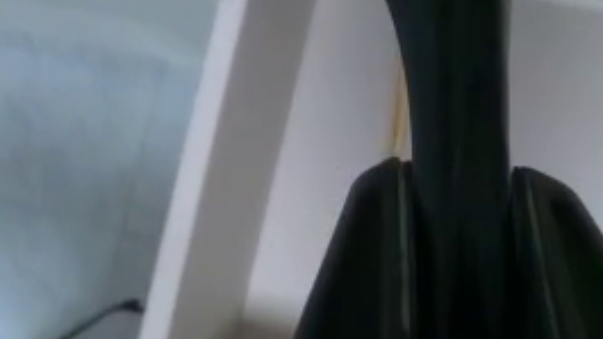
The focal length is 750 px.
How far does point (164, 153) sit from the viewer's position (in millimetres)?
1128

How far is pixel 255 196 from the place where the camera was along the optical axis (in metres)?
0.590

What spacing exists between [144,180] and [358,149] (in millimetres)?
594

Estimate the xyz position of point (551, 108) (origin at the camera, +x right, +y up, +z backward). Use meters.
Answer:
(0.206, 0.051, -0.595)

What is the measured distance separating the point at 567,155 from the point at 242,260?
0.274 meters

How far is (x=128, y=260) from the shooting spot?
1134 millimetres

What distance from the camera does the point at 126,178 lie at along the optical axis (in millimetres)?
1142

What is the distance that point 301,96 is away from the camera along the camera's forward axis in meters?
0.618

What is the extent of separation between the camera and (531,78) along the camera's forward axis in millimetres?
602

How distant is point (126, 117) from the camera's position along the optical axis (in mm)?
1146

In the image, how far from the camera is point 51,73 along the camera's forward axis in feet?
3.863

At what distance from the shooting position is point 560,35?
603 millimetres

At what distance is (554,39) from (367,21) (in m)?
0.156

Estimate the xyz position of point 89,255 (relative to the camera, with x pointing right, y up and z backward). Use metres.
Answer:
(-0.309, -0.129, -1.150)

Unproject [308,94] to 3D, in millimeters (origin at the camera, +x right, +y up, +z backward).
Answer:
(7, 61, -618)
